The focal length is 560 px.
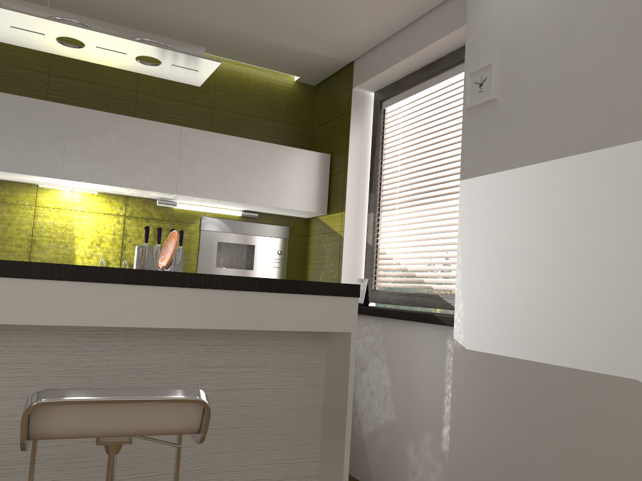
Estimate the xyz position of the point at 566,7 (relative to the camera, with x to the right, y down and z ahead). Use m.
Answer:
(0.93, -0.89, 2.12)

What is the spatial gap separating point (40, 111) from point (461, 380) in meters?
2.64

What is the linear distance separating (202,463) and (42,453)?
568 millimetres

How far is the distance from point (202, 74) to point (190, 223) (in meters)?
1.60

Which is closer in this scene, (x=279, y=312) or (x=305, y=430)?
(x=279, y=312)

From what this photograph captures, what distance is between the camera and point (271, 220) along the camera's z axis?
4071 millimetres

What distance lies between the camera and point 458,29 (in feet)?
9.40

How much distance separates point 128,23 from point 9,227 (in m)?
1.44

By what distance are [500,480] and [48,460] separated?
167cm

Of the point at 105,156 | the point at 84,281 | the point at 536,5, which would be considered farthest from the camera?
the point at 105,156

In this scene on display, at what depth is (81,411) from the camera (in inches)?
48.3

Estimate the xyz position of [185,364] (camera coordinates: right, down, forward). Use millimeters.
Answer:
(-520, 479, 2138)

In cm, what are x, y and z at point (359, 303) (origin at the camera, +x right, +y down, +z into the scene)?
(24, 39, 344)

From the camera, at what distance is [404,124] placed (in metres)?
12.1

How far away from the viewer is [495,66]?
7.86 feet

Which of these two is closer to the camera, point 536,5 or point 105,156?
point 536,5

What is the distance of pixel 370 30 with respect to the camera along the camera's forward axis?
3.33m

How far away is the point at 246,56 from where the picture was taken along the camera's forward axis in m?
3.83

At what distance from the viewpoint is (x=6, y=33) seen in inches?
82.0

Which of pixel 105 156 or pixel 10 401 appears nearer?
pixel 10 401

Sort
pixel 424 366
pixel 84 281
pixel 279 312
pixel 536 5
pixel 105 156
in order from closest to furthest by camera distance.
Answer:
1. pixel 84 281
2. pixel 279 312
3. pixel 536 5
4. pixel 424 366
5. pixel 105 156

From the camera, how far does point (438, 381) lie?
273 centimetres

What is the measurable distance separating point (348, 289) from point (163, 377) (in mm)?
787
